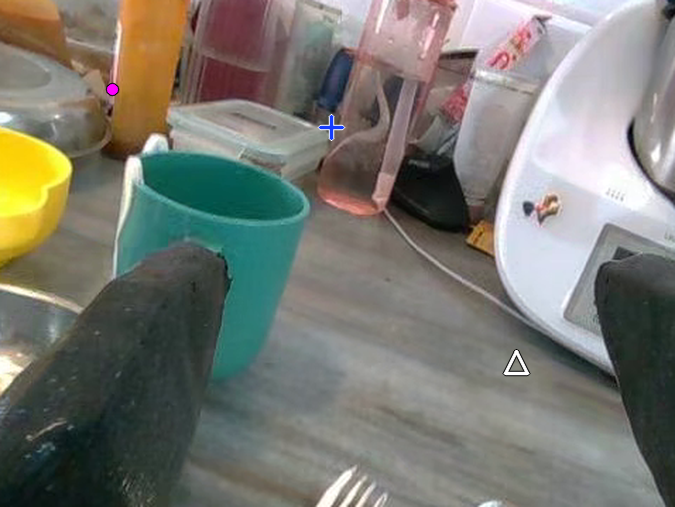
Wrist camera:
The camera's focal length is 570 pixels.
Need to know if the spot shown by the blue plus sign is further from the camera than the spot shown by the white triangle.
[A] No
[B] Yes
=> B
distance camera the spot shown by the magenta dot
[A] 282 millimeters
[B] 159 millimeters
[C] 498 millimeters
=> C
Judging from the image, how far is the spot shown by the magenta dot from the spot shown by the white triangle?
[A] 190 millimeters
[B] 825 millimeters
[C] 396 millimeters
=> C
